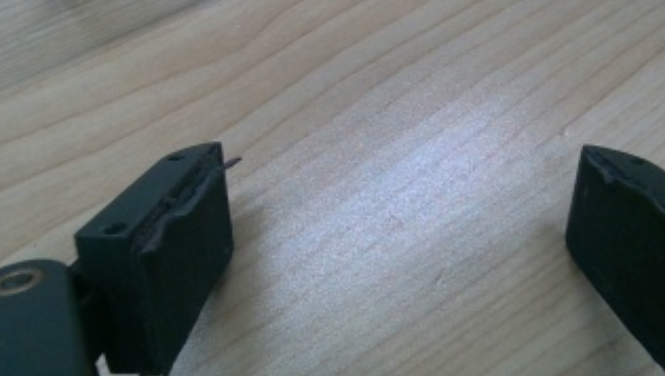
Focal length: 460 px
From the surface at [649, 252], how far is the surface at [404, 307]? ~1.9 in
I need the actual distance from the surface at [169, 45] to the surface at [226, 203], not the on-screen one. ~2.5 in
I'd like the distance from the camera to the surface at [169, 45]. ~5.2 in
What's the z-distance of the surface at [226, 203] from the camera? ~3.6 in
